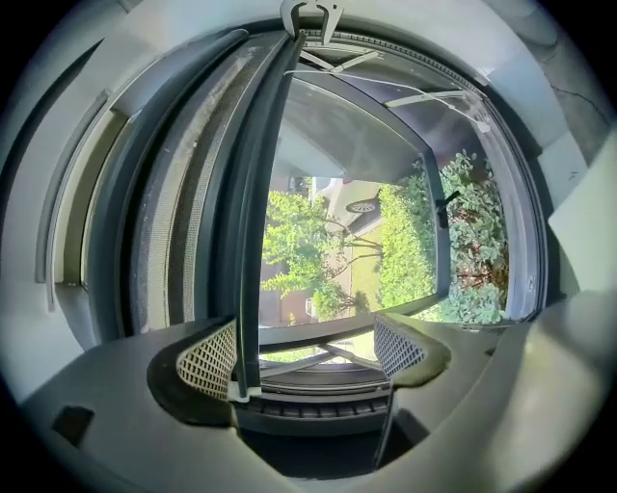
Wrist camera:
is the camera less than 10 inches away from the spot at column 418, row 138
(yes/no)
no
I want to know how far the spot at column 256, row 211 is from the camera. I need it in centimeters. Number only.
10.4
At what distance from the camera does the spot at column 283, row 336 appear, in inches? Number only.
7.6
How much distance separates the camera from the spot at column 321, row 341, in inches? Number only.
8.1
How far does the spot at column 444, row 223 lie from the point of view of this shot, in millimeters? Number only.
453
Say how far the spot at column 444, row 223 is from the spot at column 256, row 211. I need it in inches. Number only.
26.6
